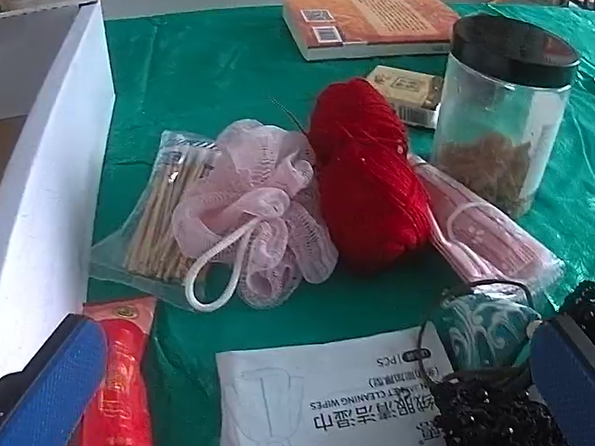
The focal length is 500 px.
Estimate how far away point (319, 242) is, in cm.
26.1
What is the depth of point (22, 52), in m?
0.377
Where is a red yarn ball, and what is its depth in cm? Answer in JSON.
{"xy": [370, 185], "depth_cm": 26.5}
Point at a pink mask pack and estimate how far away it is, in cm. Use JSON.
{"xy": [488, 238], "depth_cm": 27.2}
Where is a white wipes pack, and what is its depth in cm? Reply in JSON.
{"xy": [325, 417], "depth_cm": 19.8}
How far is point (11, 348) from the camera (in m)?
0.145
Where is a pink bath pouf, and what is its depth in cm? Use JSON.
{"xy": [256, 218], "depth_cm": 25.2}
